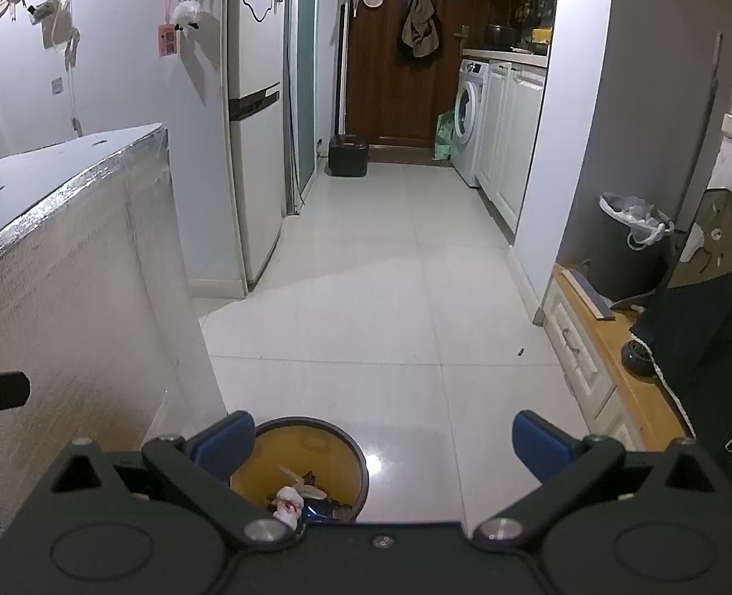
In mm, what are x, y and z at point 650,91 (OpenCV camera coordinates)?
(815, -619, 847)

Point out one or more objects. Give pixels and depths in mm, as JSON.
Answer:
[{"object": "white liner", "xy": [654, 232], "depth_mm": 874}, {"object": "brown door", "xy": [395, 80], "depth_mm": 2803}, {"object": "low wooden-topped cabinet", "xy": [611, 351], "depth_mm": 891}]

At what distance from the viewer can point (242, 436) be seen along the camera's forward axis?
113mm

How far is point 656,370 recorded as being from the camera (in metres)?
0.78

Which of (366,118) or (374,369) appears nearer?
(374,369)

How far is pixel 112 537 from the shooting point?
0.04m

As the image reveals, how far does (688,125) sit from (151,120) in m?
1.67

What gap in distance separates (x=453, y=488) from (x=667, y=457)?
90.9cm

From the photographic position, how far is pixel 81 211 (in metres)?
0.38

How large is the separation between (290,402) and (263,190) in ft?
2.77

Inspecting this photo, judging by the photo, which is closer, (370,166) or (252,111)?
(252,111)

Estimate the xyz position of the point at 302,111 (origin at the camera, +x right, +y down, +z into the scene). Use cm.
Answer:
(-34.0, -96.9, 192.6)

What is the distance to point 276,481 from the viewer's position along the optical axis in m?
0.76

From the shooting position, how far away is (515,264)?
1593 mm

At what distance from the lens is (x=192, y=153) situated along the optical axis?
1137 millimetres

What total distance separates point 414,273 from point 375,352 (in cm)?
49.9

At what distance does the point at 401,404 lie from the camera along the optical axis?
1075 mm

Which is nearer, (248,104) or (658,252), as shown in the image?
(658,252)
